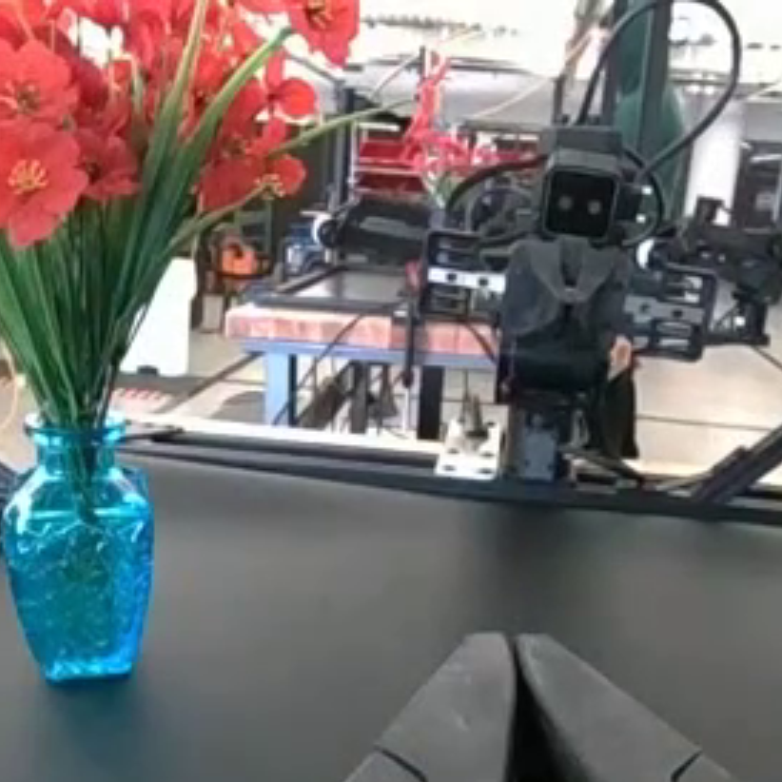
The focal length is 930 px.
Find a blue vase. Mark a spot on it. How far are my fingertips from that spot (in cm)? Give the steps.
Where the fingertips would meet: pixel (520, 683), depth ≈ 11.0 cm
Blue vase: pixel (75, 512), depth ≈ 43.2 cm
Ahead = object depth - fingertip depth = 43.2 - 11.0 = 32.2 cm
Right of the fingertips ≈ -17.8 cm
Down from the fingertips ≈ -2.3 cm
Total distance = sqrt(ahead^2 + right^2 + down^2) = sqrt(32.2^2 + (-17.8)^2 + (-2.3)^2) = 36.9 cm
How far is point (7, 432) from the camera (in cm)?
398.0
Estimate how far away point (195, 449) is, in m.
0.815
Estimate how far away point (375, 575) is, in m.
0.606
